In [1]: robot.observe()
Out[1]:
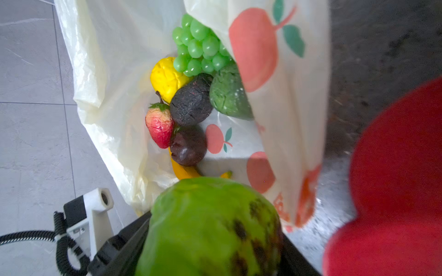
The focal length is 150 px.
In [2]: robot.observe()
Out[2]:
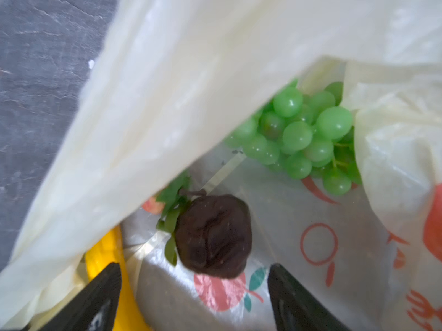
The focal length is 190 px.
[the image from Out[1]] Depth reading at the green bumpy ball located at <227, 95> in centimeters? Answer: I'd say 15.2 centimetres.
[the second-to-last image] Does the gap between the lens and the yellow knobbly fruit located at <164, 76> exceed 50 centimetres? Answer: no
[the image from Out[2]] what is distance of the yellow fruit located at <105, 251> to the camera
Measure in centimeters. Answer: Approximately 12.8 centimetres.
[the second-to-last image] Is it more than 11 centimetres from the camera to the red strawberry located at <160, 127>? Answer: yes
